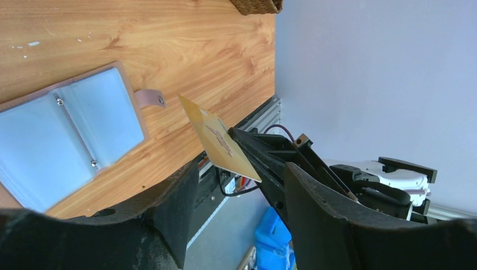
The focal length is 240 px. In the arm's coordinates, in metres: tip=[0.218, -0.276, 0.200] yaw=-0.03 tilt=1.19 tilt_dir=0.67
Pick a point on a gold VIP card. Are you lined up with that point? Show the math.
Gold VIP card: pixel (227, 157)
Where the gripper would land if it went straight down: (69, 131)
Error right in the picture ≈ 0.030 m
Error up in the picture ≈ -0.009 m
Picture right, in the arm's axes = (cos(yaw), sin(yaw)) = (cos(-0.03), sin(-0.03)) = (1.000, -0.030)
Picture up, in the arm's axes = (-sin(yaw), cos(yaw)) = (0.030, 1.000)
Move = error right × picture right + error up × picture up = 0.030 × (1.000, -0.030) + (-0.009) × (0.030, 1.000) = (0.030, -0.010) m
Goal = tip + move = (0.218, -0.276) + (0.030, -0.010) = (0.248, -0.286) m
Length of the move = √(0.030² + (-0.010)²) = 0.032 m
Lined up (within 0.02 m)? 0.032 ≥ 0.02, so no
